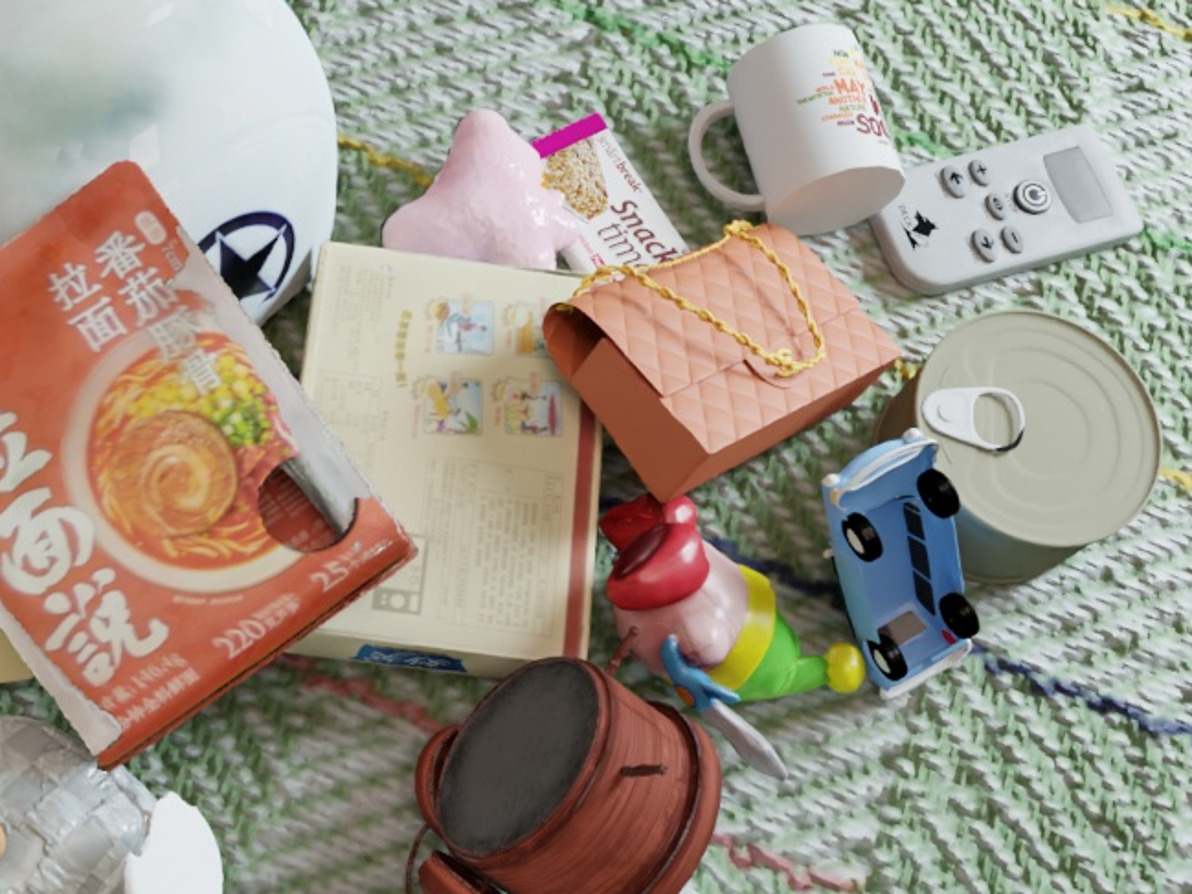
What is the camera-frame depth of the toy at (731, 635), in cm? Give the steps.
Opposite edges: (634, 499), (853, 692)
Physical size across the view ≈ 14.0 cm
Size in pixels = √((853 − 634)² + (692 − 499)²) = 292 px
Focal length ≈ 1690 px
Depth = focal length × physical size / size in pixels = 1690 × 14.0 / 292 = 81.0 cm
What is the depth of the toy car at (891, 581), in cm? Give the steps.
Opposite edges: (875, 446), (933, 675)
Physical size across the view ≈ 11.4 cm
Size in pixels = √((933 − 875)² + (675 − 446)²) = 236 px
Depth = focal length × physical size / size in pixels = 1690 × 11.4 / 236 = 81.6 cm
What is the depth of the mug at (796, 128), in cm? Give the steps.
Opposite edges: (766, 39), (833, 232)
Physical size across the view ≈ 11.2 cm
Size in pixels = √((833 − 766)² + (232 − 39)²) = 204 px
Depth = focal length × physical size / size in pixels = 1690 × 11.2 / 204 = 92.8 cm
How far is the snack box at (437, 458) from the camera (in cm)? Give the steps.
Opposite edges: (440, 256), (440, 670)
Physical size across the view ≈ 20.7 cm
Size in pixels = 670 − 256 = 414 px
Depth = focal length × physical size / size in pixels = 1690 × 20.7 / 414 = 84.5 cm
